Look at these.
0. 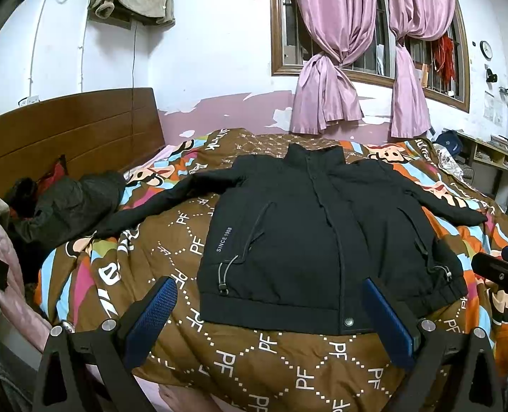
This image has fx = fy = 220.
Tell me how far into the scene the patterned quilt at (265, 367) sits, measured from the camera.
From the lens, the patterned quilt at (265, 367) is about 8.4 inches away.

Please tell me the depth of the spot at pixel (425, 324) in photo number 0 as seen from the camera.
Looking through the camera, the spot at pixel (425, 324) in photo number 0 is about 2.2 inches away.

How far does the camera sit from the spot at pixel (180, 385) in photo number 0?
From the lens, the spot at pixel (180, 385) in photo number 0 is about 8.2 inches away.

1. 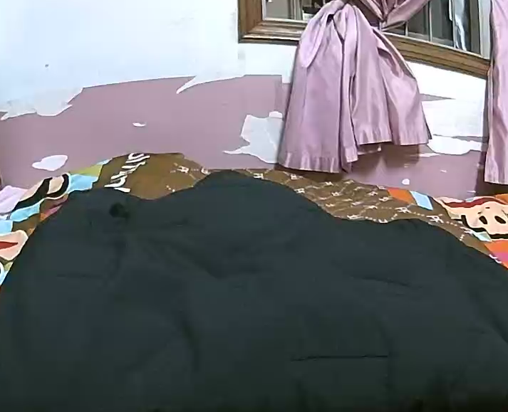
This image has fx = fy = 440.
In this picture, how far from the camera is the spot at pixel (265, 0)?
The depth of the spot at pixel (265, 0) is 53.4 inches.

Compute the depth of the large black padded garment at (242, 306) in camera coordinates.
Seen from the camera, the large black padded garment at (242, 306) lies at a depth of 10.3 inches.

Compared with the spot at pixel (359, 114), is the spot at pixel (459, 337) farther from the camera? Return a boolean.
false

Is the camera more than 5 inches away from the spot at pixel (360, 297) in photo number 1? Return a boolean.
true

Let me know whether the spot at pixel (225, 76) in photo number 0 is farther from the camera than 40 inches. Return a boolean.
true

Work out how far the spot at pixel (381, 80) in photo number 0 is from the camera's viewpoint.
The range from the camera to the spot at pixel (381, 80) in photo number 0 is 47.4 inches.

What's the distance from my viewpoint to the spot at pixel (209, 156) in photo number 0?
The camera sees the spot at pixel (209, 156) in photo number 0 at a depth of 40.8 inches.

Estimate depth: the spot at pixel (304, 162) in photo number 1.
As far as I can tell, the spot at pixel (304, 162) in photo number 1 is 54.6 inches from the camera.

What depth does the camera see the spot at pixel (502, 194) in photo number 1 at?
The spot at pixel (502, 194) in photo number 1 has a depth from the camera of 57.4 inches.

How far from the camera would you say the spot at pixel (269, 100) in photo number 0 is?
From the lens, the spot at pixel (269, 100) in photo number 0 is about 54.3 inches away.

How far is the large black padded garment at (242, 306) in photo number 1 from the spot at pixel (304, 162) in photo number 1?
As the crow flies, the large black padded garment at (242, 306) in photo number 1 to the spot at pixel (304, 162) in photo number 1 is 45.5 inches.

